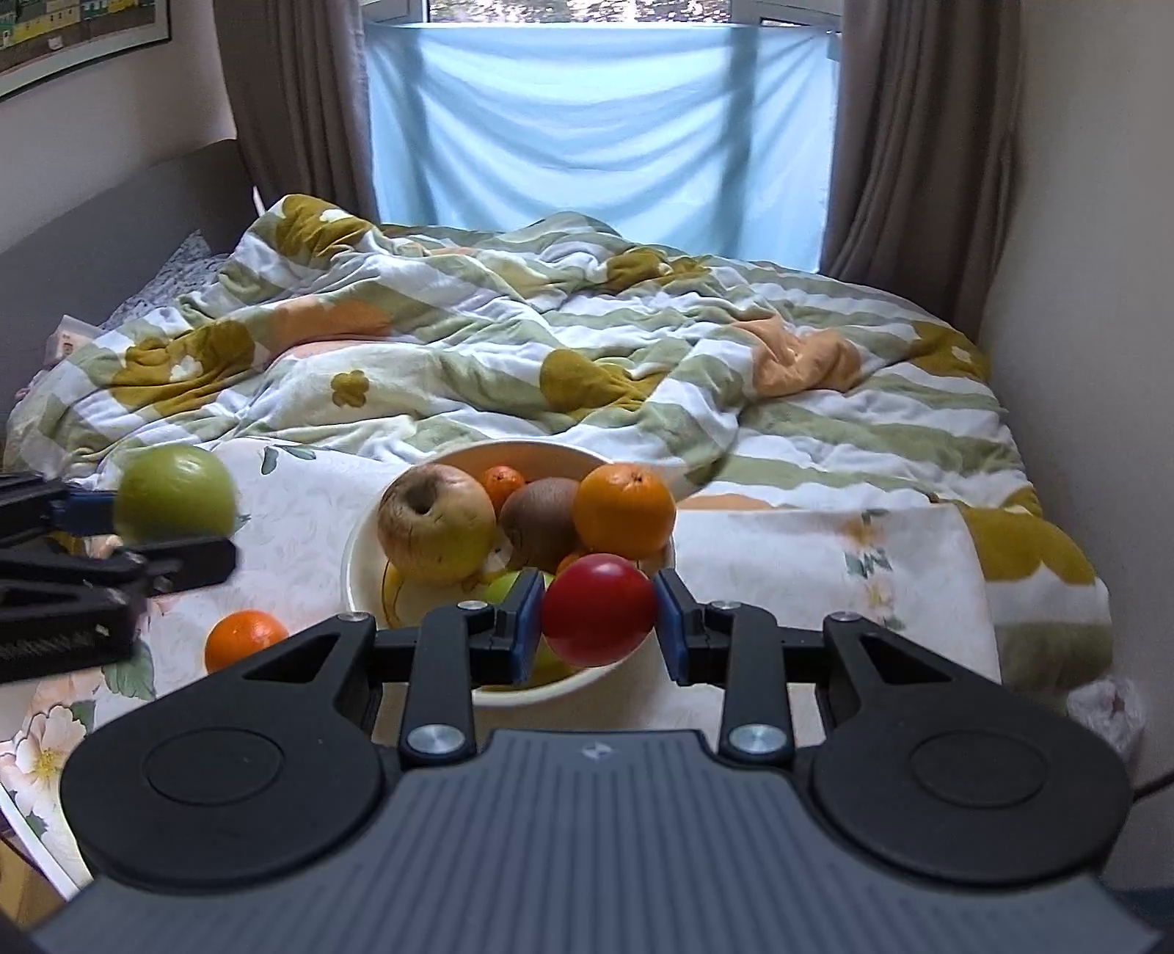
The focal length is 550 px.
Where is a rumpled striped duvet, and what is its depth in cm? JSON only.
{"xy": [514, 353], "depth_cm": 79.0}
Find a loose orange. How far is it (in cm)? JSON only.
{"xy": [244, 637], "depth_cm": 24.4}
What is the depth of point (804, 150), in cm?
118.2
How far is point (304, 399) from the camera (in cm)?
74.0
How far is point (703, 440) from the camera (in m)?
0.661
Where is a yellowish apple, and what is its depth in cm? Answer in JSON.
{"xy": [437, 523], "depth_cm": 28.5}
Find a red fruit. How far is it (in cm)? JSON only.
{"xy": [599, 610], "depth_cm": 12.5}
